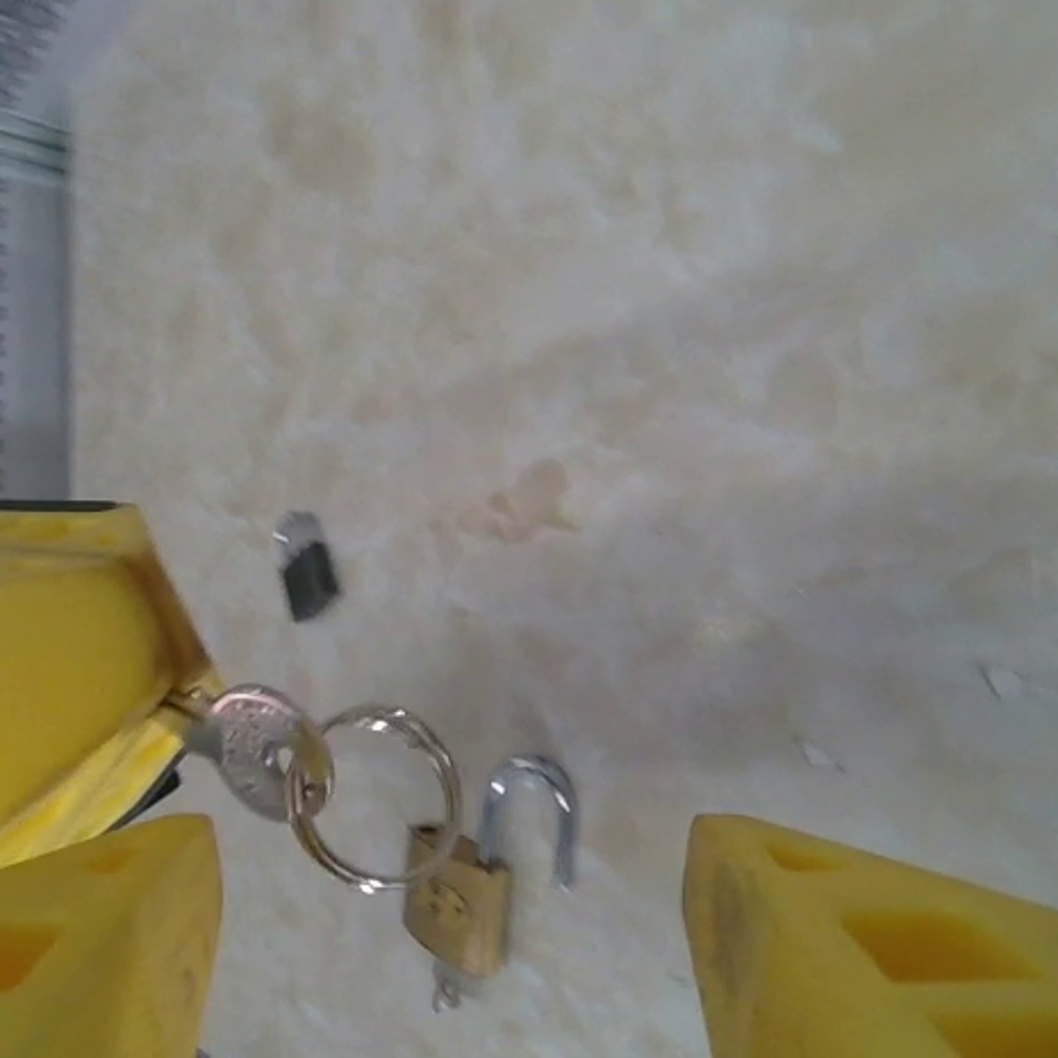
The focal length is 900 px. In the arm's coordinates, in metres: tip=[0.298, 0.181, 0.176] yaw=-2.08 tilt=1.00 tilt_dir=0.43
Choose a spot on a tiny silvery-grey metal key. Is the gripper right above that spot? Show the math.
Tiny silvery-grey metal key: pixel (253, 751)
Where the gripper would land: (1030, 710)
Error right in the picture ≈ -0.020 m
Error up in the picture ≈ 0.011 m (measured in the arm's xy plane; from this camera angle, the point appears below the landing spot)
Picture right, in the arm's axes = (cos(yaw), sin(yaw)) = (cos(-2.08), sin(-2.08)) = (-0.487, -0.873)
Picture up, in the arm's axes = (-sin(yaw), cos(yaw)) = (0.873, -0.487)
Move = error right × picture right + error up × picture up = -0.020 × (-0.487, -0.873) + 0.011 × (0.873, -0.487) = (0.019, 0.012) m
New position = tip + move = (0.298, 0.181) + (0.019, 0.012) = (0.317, 0.193) m
Length of the move = √(0.019² + 0.012²) = 0.022 m
Lined up (within 0.02 m)? 0.022 ≥ 0.02, so no
